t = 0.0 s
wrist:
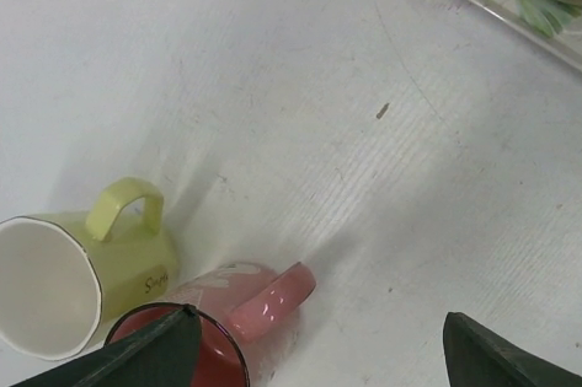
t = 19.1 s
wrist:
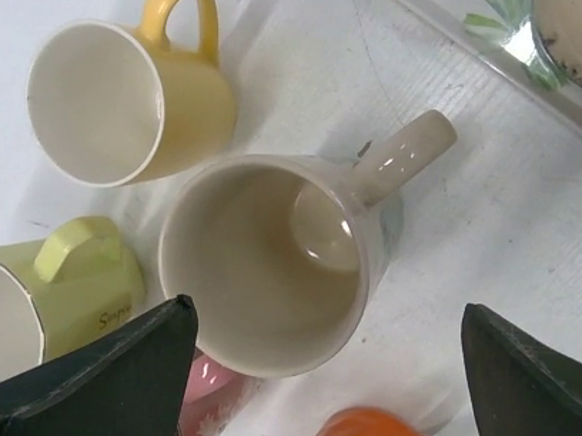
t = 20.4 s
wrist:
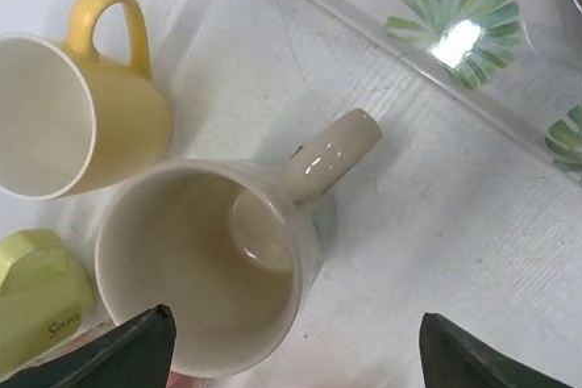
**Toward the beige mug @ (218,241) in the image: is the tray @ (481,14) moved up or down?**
Down.

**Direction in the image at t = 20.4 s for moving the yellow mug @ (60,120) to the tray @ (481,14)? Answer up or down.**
Up.

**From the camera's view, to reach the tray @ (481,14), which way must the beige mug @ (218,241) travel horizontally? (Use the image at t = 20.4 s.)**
Right.

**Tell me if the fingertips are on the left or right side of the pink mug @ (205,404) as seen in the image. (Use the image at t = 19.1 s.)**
Right.

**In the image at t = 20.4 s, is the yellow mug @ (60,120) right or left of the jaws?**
Left.

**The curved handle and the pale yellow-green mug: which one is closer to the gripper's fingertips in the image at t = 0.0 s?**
The curved handle.

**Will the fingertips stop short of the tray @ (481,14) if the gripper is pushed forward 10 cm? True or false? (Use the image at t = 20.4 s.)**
True.

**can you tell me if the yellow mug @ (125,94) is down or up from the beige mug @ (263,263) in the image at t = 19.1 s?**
Up.

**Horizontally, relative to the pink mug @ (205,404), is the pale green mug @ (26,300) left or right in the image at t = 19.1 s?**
Left.

